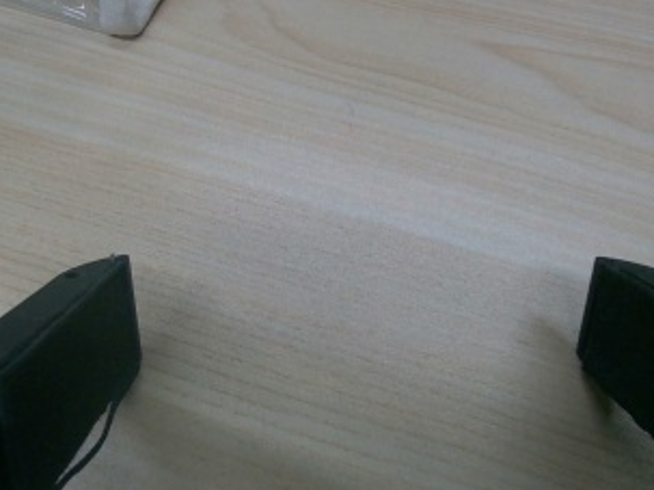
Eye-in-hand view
In terms of distance from the camera, by what margin does the spot at (236, 16) exceed the spot at (296, 465)?
-> 2 inches
Estimate how far from the lens the spot at (594, 63) is.
(A) 3 inches (B) 5 inches
-> B
The spot at (378, 22) vs the spot at (102, 203): is the first one nearer the camera?
(A) Yes (B) No
-> B
What's the z-distance of the spot at (383, 33) from the camera?
-> 6 inches
Could you estimate how far the spot at (488, 124) is from the camera?
(A) 3 inches (B) 5 inches
-> B
Give the 3D distance separating the spot at (378, 22) and the spot at (102, 203).
(A) 8 inches (B) 4 inches
-> B
